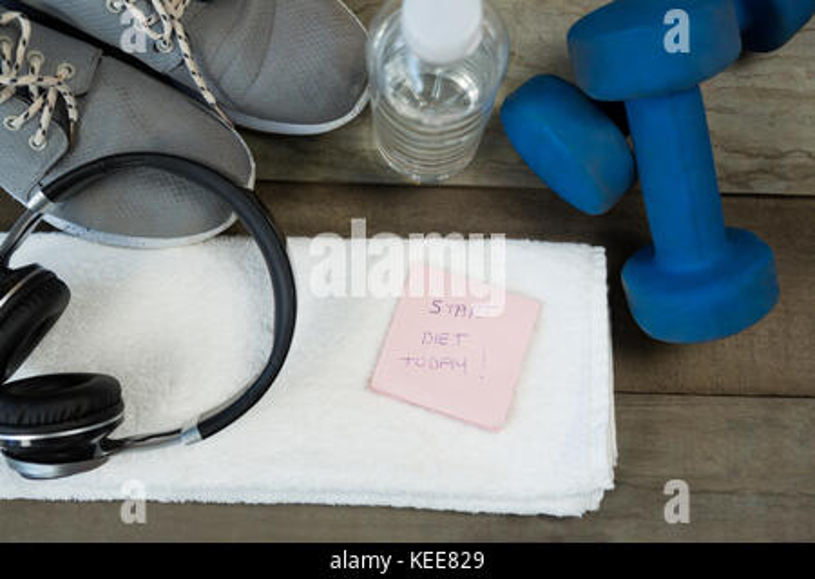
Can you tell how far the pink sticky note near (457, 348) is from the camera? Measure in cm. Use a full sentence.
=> The z-distance from the camera to the pink sticky note near (457, 348) is 62.3 cm.
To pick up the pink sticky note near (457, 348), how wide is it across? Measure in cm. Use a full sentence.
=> From the image, the width of the pink sticky note near (457, 348) is estimated at 7.8 cm.
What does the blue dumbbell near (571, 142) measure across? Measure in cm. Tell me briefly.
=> The blue dumbbell near (571, 142) is roughly 7.2 cm across.
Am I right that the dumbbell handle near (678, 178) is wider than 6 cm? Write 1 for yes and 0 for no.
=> 0
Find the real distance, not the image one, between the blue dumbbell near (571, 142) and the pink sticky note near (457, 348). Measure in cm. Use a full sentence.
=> From the blue dumbbell near (571, 142) to the pink sticky note near (457, 348) it is 12.2 cm.
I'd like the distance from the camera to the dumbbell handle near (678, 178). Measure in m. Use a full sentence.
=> The dumbbell handle near (678, 178) appears at a camera distance of 0.572 m.
